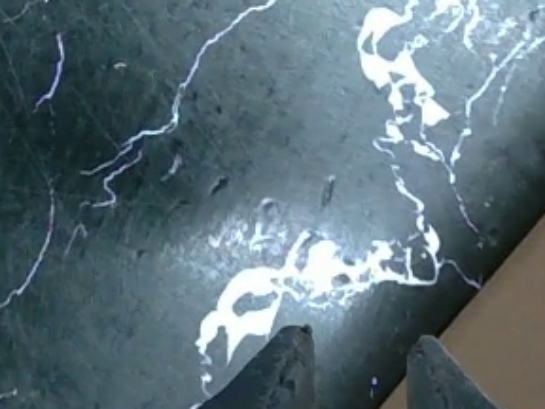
> Is the point at [190, 31] at a shallower depth than the point at [489, 250]? Write 1 for yes and 0 for no.
1
> Tell me the distance from the viewpoint to the point at [127, 362]. Measure in m. Number only.
0.205
> How far does the point at [282, 137] sit from the point at [203, 142] (m)? Number only.
0.018
> What distance separates the point at [203, 142] from the camera (m)? Number only.
0.190
